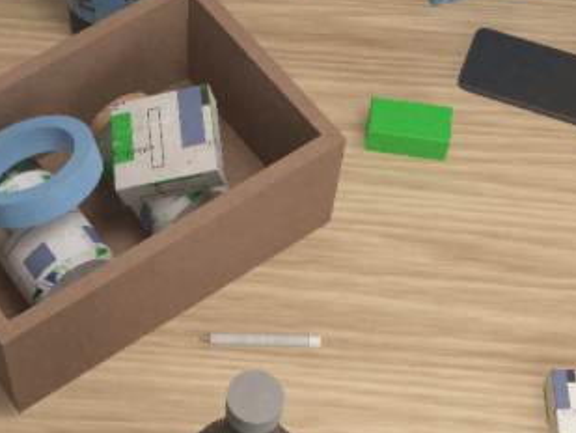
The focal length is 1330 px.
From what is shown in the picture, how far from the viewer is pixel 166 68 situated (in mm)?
1134

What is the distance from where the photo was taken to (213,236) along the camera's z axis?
0.979 meters

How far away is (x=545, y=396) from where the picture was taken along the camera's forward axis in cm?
103.3

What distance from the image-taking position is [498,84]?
1.178 m

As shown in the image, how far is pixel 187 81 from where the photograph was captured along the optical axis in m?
1.164

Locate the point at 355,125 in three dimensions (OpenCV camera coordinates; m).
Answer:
(0.057, -0.078, 1.155)

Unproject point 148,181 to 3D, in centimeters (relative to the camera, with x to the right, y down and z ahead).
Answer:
(-10.4, -2.6, 99.0)

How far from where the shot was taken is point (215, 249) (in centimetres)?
99.9

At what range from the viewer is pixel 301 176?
1000 mm

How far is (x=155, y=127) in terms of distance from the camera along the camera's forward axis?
1.009 metres
